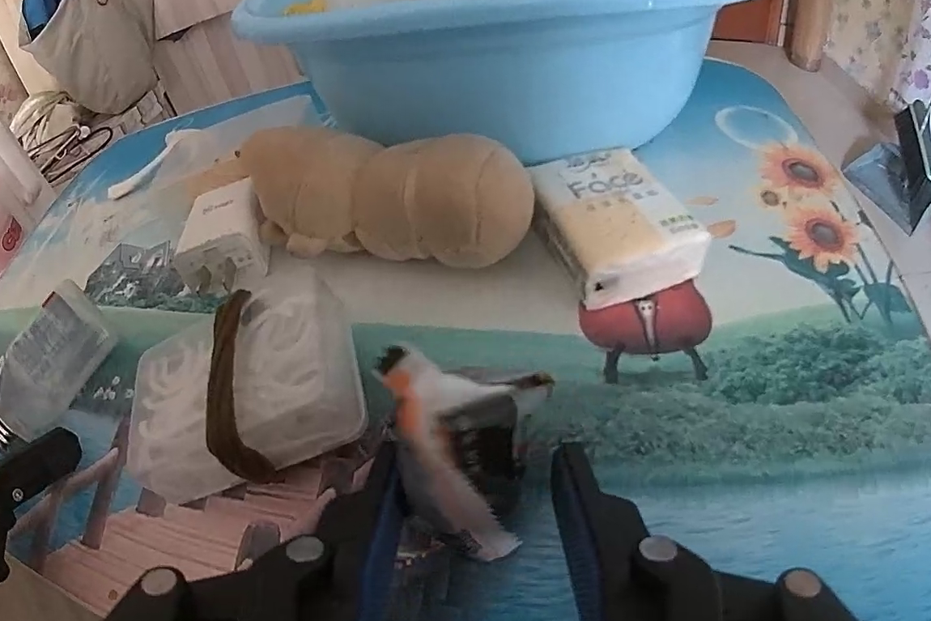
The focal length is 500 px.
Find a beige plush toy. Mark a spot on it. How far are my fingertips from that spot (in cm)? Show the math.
Where the fingertips would meet: at (484, 464), depth: about 12.9 cm
Beige plush toy: at (397, 209), depth: about 15.0 cm
Forward = object depth - fingertip depth = 15.0 - 12.9 = 2.1 cm
Right of the fingertips: about -2.7 cm
Down from the fingertips: about -7.3 cm
Total distance = sqrt(forward^2 + right^2 + down^2) = sqrt(2.1^2 + (-2.7)^2 + (-7.3)^2) = 8.1 cm
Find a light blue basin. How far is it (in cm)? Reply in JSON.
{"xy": [503, 39], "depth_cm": 13.0}
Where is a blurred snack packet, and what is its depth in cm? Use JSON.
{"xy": [462, 427], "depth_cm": 10.6}
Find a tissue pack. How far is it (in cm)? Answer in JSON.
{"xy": [616, 217], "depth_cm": 15.3}
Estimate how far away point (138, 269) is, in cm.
21.3
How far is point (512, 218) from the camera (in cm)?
14.7
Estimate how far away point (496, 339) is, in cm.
15.7
